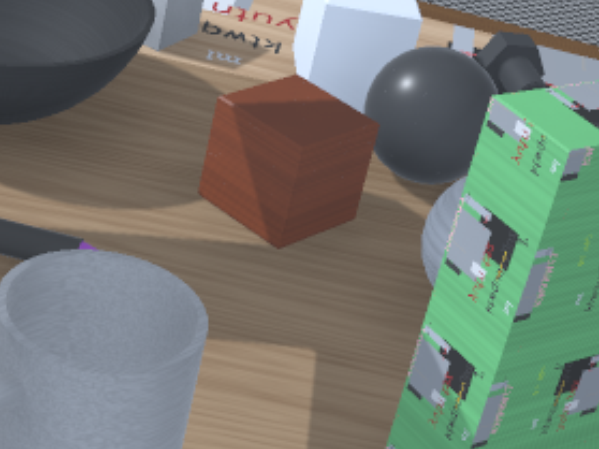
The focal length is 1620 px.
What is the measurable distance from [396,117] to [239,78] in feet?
0.408

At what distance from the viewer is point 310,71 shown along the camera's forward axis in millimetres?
822

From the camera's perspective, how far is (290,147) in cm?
69.1

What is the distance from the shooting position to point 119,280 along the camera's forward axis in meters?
0.521

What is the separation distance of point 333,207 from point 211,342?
0.113m

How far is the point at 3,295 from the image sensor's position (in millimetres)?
486

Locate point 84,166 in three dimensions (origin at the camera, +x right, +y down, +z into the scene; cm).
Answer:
(-9.8, -2.7, 74.0)

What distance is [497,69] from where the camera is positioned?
891mm

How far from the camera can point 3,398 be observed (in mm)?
467

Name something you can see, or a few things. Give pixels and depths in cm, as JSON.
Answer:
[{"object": "ball", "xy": [430, 112], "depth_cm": 75.1}, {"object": "cube", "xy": [286, 160], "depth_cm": 69.4}, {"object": "mug", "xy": [69, 426], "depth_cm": 47.4}]

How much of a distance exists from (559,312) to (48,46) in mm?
374

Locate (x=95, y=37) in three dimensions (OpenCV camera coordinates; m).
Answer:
(-0.102, -0.093, 0.804)

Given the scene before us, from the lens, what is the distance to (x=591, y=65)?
96.9 cm

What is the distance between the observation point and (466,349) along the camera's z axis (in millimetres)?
535
